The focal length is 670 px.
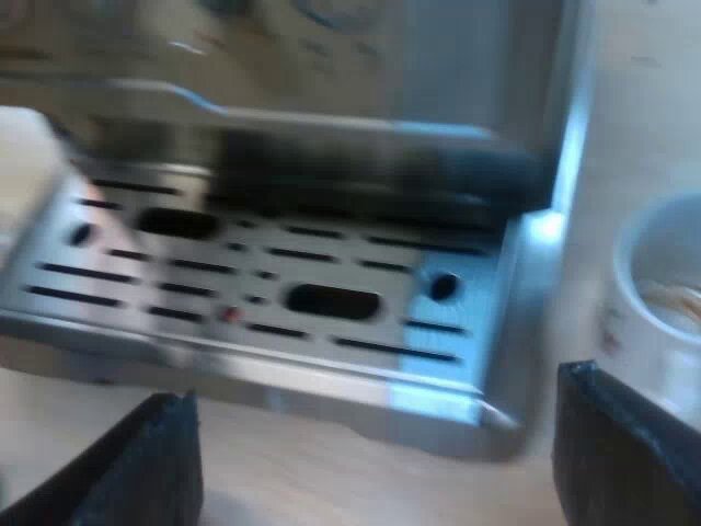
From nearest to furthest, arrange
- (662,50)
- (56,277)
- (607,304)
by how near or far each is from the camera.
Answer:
(607,304), (56,277), (662,50)

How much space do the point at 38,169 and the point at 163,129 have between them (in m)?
0.20

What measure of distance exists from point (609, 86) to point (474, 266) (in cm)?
21.4

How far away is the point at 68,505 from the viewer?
0.237 ft

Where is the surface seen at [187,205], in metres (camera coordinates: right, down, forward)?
(-0.106, -0.043, 0.413)

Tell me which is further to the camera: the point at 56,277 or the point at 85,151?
the point at 85,151

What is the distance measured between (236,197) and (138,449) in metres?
0.33

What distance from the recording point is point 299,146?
371 millimetres

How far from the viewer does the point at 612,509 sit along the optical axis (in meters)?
0.09

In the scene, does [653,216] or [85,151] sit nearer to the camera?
[653,216]

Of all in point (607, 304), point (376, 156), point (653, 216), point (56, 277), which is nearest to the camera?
point (653, 216)

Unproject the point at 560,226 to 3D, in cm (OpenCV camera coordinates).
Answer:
(10.8, -2.6, 36.3)

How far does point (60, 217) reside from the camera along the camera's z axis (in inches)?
16.76

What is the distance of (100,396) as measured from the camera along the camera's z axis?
418 millimetres

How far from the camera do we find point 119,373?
387 mm

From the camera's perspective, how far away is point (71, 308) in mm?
386

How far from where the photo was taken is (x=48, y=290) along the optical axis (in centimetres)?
39.8

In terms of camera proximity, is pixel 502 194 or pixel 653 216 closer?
pixel 653 216

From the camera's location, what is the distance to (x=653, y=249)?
33.0 cm

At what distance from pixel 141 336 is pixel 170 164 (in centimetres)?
11.8

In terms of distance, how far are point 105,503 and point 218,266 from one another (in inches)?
12.39

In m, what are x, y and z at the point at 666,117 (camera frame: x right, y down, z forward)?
(0.207, -0.107, 0.457)

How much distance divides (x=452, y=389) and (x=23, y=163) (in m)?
0.41
